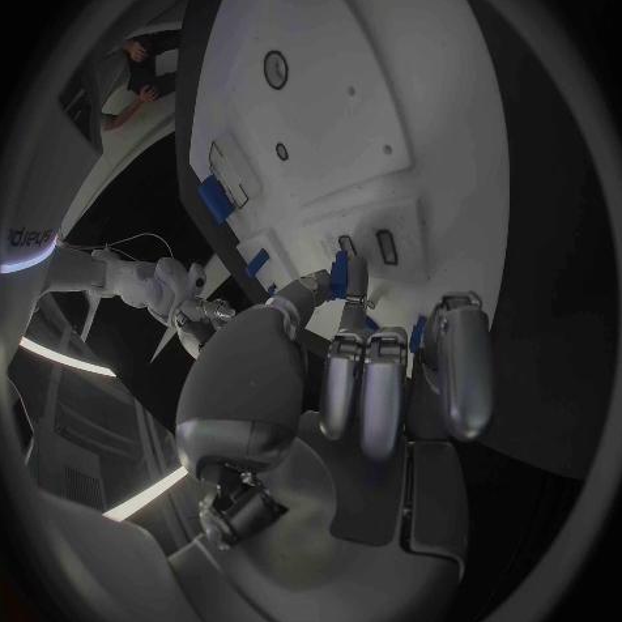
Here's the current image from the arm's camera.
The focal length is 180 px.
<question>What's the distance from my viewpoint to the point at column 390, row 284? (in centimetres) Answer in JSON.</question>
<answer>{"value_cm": 14.9}</answer>
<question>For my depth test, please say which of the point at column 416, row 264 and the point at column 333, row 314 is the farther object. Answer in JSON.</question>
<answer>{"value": "point at column 333, row 314"}</answer>
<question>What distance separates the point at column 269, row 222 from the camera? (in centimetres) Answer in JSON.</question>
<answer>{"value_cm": 21.6}</answer>
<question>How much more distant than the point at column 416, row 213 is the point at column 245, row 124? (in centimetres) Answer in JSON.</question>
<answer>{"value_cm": 3.9}</answer>
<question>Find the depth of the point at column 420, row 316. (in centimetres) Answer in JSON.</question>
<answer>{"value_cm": 14.4}</answer>
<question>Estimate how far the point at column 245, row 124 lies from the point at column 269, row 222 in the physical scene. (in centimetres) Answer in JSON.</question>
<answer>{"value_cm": 10.3}</answer>
